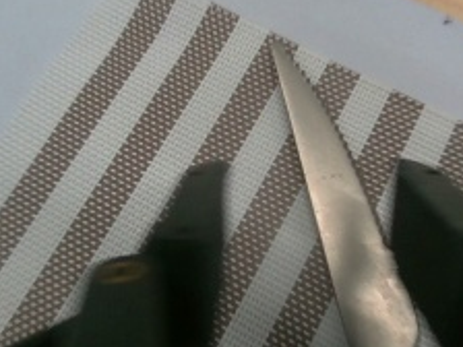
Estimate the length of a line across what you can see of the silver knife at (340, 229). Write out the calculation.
Physical span ≈ 1.4 cm
Edge pixels: (320, 236), (375, 218)
Apparent span = √((375 − 320)² + (236 − 218)²) = 58 px
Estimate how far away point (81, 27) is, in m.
0.15
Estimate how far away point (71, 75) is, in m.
0.15
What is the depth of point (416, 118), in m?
0.14
